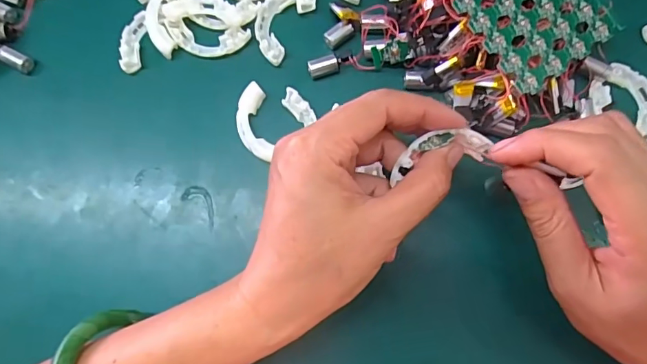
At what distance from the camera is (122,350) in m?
0.237

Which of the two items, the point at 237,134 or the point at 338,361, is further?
the point at 237,134

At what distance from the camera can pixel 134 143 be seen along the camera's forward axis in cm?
31.7

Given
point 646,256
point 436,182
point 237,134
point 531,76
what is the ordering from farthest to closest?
point 237,134
point 531,76
point 436,182
point 646,256

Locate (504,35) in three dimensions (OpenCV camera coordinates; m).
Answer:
(0.107, -0.087, 0.283)

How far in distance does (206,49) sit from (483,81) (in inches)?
7.18

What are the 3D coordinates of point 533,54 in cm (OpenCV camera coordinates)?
(12.5, -7.6, 28.4)

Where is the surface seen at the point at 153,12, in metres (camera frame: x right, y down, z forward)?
(-0.115, -0.114, 0.323)

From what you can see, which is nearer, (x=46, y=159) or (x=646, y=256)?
(x=646, y=256)

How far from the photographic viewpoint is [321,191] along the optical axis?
21.6 centimetres

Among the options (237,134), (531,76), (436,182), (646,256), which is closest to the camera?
(646,256)

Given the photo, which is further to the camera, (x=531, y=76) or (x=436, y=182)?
(x=531, y=76)

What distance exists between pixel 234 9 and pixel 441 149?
17.5 cm

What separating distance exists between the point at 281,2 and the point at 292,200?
17.4 cm

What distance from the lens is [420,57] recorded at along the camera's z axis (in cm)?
31.5

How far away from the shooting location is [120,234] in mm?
306

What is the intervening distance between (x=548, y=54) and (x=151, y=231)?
0.877 feet

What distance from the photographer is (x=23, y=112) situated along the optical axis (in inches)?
12.67

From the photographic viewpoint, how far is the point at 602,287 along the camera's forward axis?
217 millimetres

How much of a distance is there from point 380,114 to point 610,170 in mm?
99

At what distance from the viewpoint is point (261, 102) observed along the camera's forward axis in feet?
1.048

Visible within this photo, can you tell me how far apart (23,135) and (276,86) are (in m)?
0.171

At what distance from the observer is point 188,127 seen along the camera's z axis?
12.53 inches
